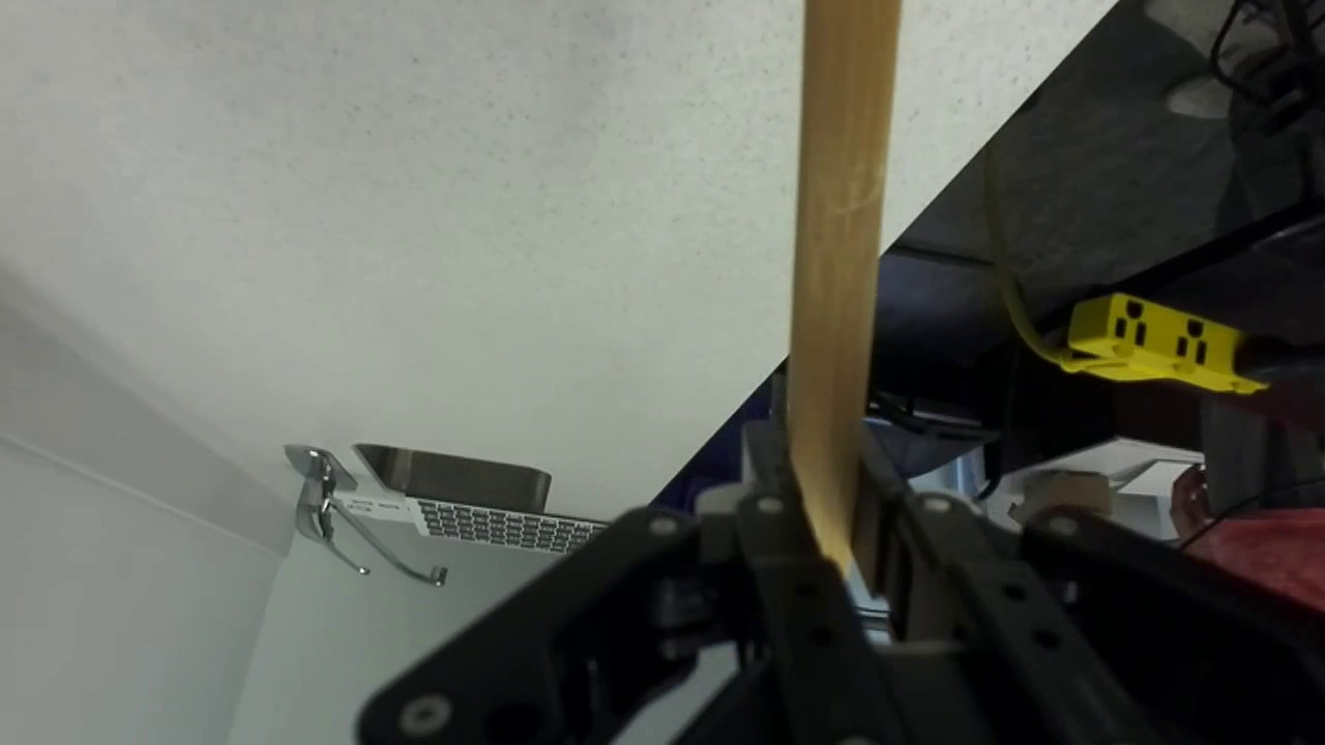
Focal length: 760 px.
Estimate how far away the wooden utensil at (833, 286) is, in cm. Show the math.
Actual span: about 1.4 cm
Edges: (793, 285), (876, 289)
Span in pixels = sqrt((876 - 793)^2 + (289 - 285)^2) = 83 px
Depth = focal length * actual span / span in pixels = 760 * 1.4 / 83 = 12.8 cm
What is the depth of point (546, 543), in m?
1.34
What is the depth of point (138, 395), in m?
0.79
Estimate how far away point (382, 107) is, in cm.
34.1
